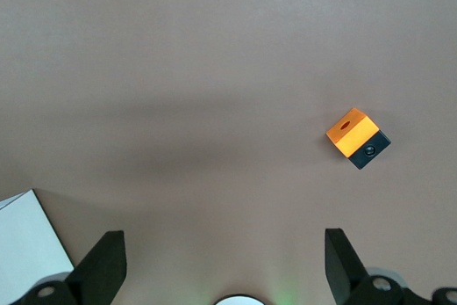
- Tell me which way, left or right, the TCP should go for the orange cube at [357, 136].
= right
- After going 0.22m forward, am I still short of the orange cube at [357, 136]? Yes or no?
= yes
